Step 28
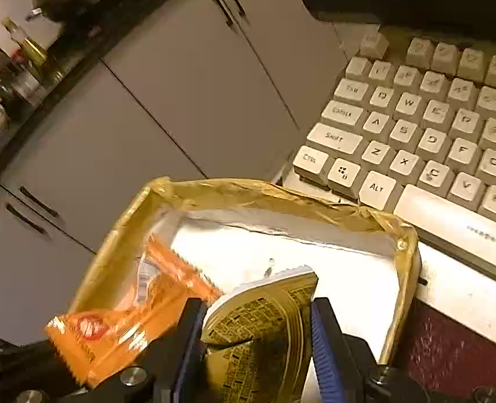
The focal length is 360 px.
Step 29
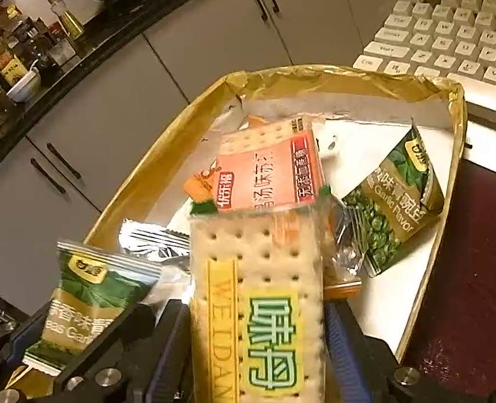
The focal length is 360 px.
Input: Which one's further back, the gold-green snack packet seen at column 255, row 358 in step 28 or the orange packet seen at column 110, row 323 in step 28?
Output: orange packet
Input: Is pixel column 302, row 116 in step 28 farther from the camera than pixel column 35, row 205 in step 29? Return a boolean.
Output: true
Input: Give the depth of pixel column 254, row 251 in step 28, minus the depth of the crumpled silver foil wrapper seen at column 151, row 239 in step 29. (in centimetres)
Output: 4.0
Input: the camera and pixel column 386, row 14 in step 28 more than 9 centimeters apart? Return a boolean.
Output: true
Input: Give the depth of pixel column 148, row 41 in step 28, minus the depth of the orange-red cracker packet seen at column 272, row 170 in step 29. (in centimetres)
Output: 65.3
